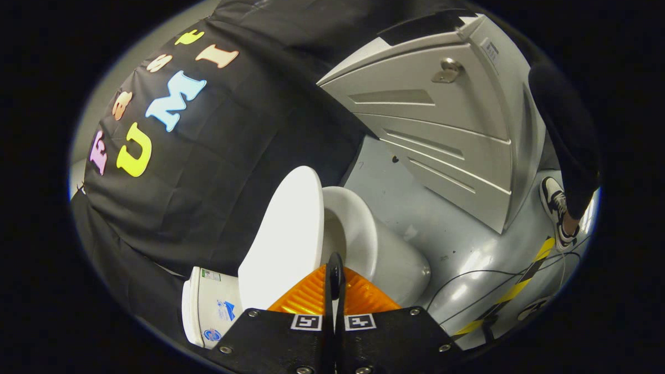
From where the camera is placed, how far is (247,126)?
0.87 m

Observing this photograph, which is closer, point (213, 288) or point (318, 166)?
point (213, 288)

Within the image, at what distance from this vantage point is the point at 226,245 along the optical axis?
3.110ft

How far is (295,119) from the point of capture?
3.279 feet

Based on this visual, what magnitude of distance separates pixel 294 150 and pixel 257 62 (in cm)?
71.4

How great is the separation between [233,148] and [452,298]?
1.23 metres

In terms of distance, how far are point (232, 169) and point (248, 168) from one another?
9.7 cm

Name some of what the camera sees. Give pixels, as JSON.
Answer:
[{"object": "dark trouser leg", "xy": [568, 133]}, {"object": "black-and-white sneaker", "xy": [554, 202]}]

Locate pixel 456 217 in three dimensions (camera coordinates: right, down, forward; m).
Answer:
(0.445, 0.125, 0.535)

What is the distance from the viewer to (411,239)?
63.2cm

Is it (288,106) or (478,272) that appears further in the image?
(288,106)

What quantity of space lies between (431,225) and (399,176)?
329 mm

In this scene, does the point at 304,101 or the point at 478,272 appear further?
the point at 304,101

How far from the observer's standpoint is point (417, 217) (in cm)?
65.6

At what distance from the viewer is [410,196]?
2.395 ft

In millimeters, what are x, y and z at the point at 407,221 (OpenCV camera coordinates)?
(305, 158, 681)

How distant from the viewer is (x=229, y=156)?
866mm

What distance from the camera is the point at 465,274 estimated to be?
39.9 centimetres
